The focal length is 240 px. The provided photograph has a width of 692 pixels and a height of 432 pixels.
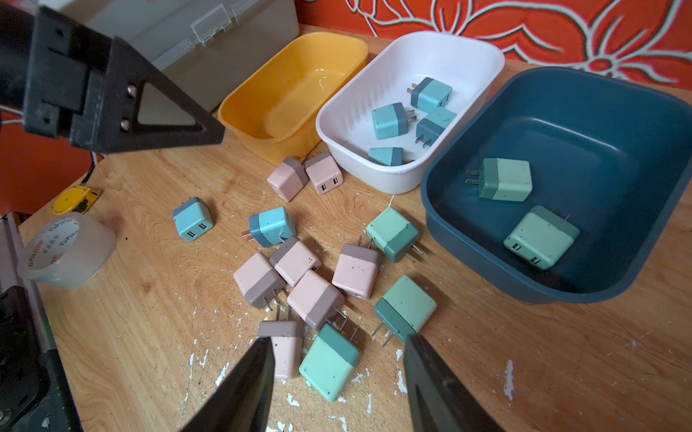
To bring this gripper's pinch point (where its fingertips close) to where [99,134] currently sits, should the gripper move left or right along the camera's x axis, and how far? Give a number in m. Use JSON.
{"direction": "left", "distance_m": 0.147}

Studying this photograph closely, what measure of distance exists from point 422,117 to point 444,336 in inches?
11.23

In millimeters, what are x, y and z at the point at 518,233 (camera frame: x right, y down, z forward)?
(174, 21, 234)

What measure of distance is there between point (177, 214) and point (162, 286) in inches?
3.59

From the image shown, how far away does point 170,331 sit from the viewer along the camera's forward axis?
0.949 ft

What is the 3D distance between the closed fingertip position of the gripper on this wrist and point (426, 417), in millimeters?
35

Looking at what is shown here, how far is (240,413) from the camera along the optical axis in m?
0.062

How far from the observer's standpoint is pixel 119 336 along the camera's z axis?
299 millimetres

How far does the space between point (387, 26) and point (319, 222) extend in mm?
454

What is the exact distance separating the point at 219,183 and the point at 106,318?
219mm

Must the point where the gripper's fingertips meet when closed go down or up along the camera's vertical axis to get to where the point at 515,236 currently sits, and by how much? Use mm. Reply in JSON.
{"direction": "up", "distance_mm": 27}

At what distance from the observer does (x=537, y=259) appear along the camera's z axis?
22.7 centimetres

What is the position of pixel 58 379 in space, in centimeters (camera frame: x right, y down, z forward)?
(-33.4, 19.0, 29.0)

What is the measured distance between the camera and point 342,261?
0.260m

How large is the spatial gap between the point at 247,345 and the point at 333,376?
108 millimetres

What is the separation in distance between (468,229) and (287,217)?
0.691ft

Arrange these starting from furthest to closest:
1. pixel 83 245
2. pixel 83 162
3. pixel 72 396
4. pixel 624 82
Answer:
pixel 83 162
pixel 83 245
pixel 72 396
pixel 624 82

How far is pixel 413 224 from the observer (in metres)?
0.293

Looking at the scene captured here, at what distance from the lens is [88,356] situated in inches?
11.58

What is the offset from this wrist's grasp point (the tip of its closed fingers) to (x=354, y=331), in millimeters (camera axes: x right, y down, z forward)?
(15, 65, 152)

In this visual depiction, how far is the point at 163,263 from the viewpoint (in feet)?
1.118

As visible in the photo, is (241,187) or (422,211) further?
(241,187)

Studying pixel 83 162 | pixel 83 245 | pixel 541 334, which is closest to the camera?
pixel 541 334

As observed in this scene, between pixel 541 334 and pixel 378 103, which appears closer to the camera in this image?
pixel 541 334

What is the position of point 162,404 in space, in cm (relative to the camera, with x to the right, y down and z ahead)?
(-18.3, 18.8, 25.1)

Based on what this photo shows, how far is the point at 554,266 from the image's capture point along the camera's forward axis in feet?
0.781

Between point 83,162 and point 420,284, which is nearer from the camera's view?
point 420,284
